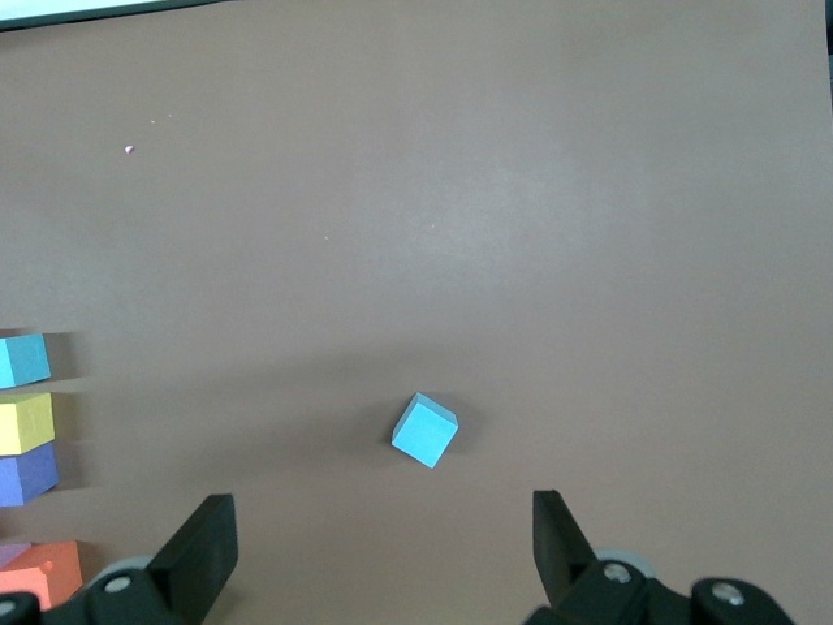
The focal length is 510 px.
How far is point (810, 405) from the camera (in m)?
0.670
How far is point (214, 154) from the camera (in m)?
0.634
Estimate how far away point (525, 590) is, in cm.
68.2
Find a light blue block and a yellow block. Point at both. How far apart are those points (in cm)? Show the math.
Light blue block: pixel (24, 363), depth ≈ 60.7 cm
Yellow block: pixel (27, 426), depth ≈ 61.3 cm
Difference in the image plane ≈ 7.7 cm
Depth difference = 61.3 - 60.7 = 0.6 cm
Total distance = sqrt(difference in the image plane^2 + depth difference^2) = sqrt(7.7^2 + 0.6^2) = 7.7 cm
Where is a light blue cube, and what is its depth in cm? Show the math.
Location: (426, 429)
Edges: (403, 416), (448, 445)
Size in the image = sqrt((448 - 403)^2 + (445 - 416)^2) = 54 px
True size ≈ 6.4 cm
Distance from the camera = focal length * true size / size in the image = 510 * 6.4 / 54 = 60.4 cm
